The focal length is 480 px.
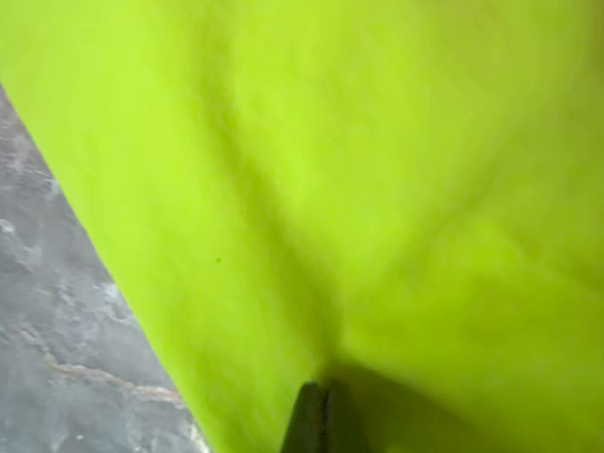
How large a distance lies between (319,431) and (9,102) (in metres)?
0.138

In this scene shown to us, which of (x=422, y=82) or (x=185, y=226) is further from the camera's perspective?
(x=185, y=226)

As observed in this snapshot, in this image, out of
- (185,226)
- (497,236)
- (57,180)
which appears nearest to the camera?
(497,236)

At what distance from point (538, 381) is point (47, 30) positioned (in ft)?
0.484

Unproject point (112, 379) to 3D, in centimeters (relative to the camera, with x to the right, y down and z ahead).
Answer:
(-5.1, 3.7, 13.8)

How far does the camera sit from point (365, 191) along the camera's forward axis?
0.098 metres

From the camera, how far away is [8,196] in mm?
152

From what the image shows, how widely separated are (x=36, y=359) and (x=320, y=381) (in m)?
0.090

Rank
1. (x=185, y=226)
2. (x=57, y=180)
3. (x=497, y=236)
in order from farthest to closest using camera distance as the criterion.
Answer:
(x=57, y=180) > (x=185, y=226) > (x=497, y=236)

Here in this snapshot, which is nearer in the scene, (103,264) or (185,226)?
(185,226)

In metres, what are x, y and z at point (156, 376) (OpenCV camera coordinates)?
(-0.038, 0.035, 0.133)

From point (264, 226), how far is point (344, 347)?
0.095 ft

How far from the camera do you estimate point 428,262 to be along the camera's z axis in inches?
3.80

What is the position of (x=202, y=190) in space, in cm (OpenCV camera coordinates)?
(-2.3, -0.8, 11.0)

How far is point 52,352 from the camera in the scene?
5.72 inches

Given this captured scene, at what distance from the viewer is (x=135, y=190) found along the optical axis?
0.121 metres

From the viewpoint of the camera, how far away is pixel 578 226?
3.43 inches

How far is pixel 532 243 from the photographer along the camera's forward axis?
0.090 metres

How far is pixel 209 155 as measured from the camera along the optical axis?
108mm

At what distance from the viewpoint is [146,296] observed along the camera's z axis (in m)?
0.123

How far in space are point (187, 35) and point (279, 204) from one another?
0.043 meters

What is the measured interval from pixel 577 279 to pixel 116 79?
112mm

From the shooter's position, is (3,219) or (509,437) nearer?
(509,437)
